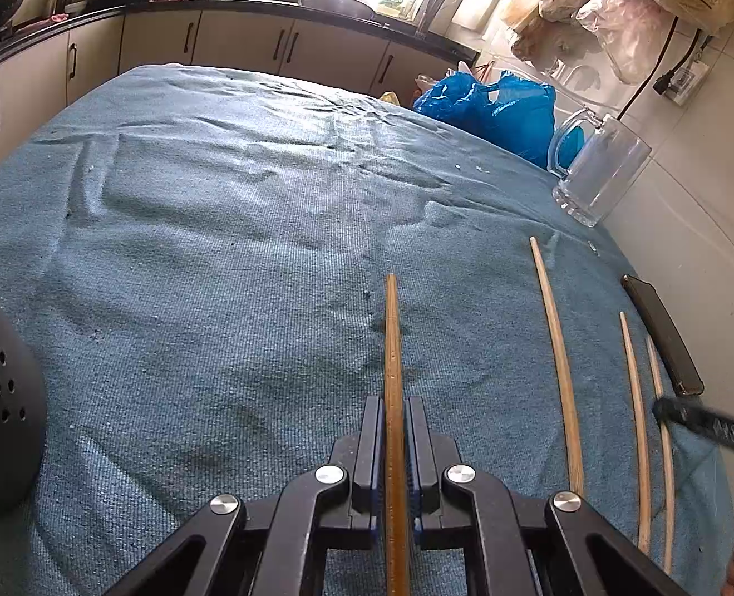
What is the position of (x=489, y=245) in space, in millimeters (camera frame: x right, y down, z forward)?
(91, -40, 243)

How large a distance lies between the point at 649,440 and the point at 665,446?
0.027 metres

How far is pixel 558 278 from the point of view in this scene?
0.841 ft

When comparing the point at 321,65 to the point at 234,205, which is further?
the point at 321,65

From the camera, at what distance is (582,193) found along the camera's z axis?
14.96 inches

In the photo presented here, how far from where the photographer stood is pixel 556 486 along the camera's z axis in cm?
12.8

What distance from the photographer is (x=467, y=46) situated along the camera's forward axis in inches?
45.27

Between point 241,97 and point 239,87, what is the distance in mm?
37

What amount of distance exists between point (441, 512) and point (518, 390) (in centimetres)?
11.6

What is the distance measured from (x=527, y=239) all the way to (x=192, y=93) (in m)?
0.361

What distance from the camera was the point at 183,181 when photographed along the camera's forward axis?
0.180m

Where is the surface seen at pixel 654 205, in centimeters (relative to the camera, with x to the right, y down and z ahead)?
(49.8, -17.4, 42.6)

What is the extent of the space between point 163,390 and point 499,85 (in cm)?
73.2

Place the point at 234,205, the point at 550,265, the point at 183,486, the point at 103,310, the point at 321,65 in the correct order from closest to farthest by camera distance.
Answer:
1. the point at 183,486
2. the point at 103,310
3. the point at 234,205
4. the point at 550,265
5. the point at 321,65

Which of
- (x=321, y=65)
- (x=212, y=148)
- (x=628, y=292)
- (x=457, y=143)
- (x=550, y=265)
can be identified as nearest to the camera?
(x=212, y=148)

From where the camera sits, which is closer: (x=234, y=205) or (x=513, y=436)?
(x=513, y=436)

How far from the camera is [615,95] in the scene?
48.6 centimetres

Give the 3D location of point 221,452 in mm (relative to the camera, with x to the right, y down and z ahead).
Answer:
(-50, 51, 99)

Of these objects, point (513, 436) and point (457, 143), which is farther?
point (457, 143)

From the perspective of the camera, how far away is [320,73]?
1114mm

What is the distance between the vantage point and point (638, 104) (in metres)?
0.434

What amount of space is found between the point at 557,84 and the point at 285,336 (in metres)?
0.945

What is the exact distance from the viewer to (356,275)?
174mm
